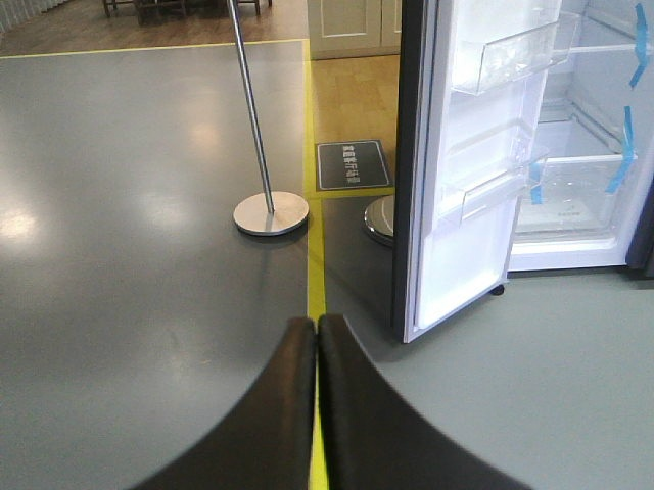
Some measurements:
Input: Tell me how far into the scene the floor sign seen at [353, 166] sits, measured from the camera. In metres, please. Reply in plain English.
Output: About 2.13 m.
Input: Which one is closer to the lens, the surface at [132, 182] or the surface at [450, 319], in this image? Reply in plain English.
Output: Looks like the surface at [450, 319].
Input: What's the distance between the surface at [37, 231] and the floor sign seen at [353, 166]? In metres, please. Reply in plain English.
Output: roughly 1.24 m
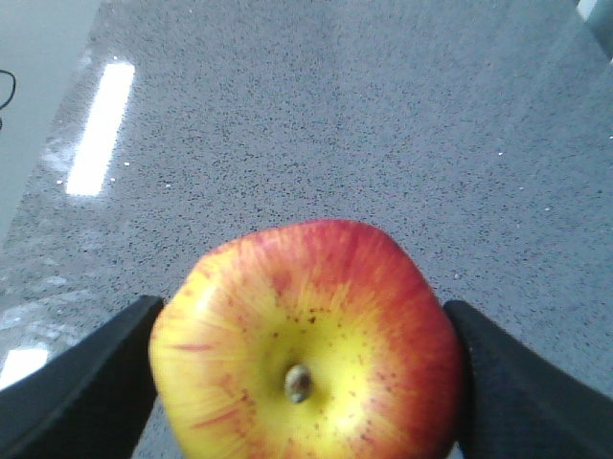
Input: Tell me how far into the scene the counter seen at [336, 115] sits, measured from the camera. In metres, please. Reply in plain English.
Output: About 0.52 m.
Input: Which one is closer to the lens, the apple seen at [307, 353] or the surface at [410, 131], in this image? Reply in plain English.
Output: Looks like the apple seen at [307, 353].
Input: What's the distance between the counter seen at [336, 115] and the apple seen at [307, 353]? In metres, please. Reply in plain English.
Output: roughly 0.45 m
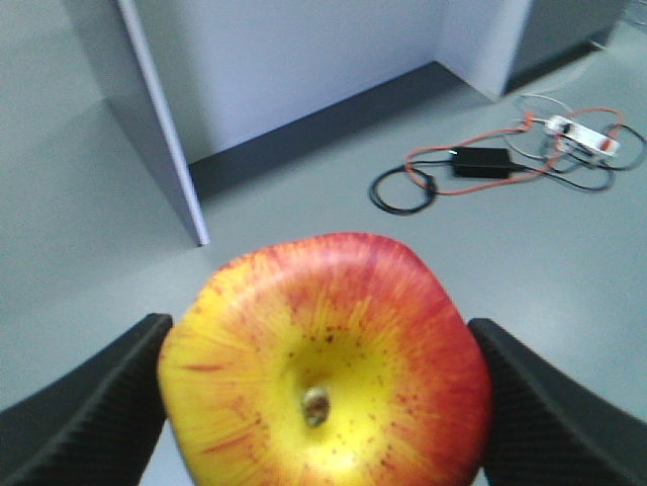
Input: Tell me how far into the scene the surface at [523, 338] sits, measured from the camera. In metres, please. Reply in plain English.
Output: About 1.07 m.
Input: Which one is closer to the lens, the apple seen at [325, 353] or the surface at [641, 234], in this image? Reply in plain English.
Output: Looks like the apple seen at [325, 353].
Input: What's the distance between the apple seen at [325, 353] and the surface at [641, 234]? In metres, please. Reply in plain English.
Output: roughly 1.60 m
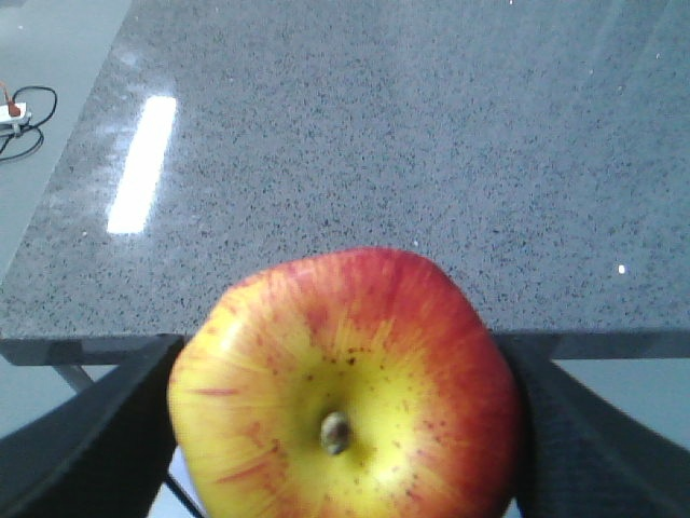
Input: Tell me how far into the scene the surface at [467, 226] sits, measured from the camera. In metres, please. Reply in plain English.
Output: About 0.39 m.
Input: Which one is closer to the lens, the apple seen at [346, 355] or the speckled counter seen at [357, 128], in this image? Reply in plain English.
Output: Looks like the apple.
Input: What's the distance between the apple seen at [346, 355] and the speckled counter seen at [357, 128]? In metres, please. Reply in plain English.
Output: roughly 0.39 m
